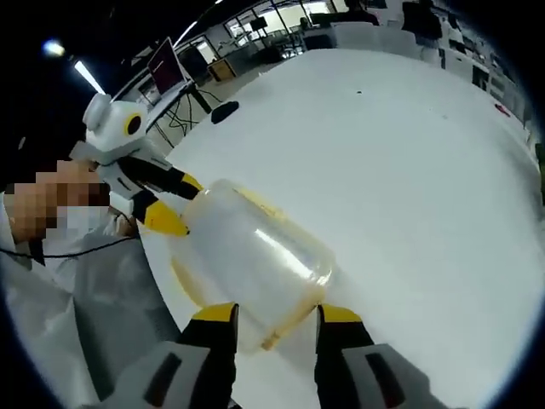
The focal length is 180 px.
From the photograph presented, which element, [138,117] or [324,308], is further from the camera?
[138,117]

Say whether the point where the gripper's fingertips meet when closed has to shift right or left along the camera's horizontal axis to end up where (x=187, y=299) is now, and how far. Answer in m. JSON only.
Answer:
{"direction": "left", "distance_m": 0.143}

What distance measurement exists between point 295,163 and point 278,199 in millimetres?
70

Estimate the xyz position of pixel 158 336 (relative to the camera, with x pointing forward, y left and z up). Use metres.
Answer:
(0.204, 0.191, -0.198)

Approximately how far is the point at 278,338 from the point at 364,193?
0.20 meters

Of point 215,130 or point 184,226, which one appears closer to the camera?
point 184,226

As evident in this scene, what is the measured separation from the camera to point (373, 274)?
0.16 m

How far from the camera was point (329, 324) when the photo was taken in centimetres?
7.6

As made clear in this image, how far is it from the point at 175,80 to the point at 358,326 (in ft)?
2.85

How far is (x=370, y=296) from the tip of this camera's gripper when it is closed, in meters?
0.10

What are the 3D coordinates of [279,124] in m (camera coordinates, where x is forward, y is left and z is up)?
(0.344, -0.013, 0.196)

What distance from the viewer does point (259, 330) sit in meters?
0.17

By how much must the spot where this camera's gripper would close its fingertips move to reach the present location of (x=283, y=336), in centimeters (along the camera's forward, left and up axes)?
(3.6, 0.1, -7.4)

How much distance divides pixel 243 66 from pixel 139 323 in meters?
5.32

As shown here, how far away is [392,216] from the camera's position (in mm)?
179

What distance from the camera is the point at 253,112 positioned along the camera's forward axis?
1.384 feet

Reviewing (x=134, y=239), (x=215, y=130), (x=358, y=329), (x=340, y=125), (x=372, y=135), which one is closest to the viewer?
(x=358, y=329)

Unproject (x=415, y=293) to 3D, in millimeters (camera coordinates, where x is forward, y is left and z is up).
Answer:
(131, -148, -79)

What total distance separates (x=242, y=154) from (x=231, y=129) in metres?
0.13

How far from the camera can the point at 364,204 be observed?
20.0cm

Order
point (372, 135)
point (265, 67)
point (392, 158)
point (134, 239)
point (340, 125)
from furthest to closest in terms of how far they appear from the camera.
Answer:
point (265, 67)
point (134, 239)
point (340, 125)
point (372, 135)
point (392, 158)

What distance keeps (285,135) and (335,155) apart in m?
0.11

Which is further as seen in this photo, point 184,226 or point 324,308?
point 184,226

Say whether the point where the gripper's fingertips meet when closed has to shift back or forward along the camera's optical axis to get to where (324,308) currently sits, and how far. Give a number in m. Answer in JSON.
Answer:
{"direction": "back", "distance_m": 0.033}

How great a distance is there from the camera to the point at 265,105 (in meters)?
0.42

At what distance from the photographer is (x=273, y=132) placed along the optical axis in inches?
13.21

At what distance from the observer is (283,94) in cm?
42.0
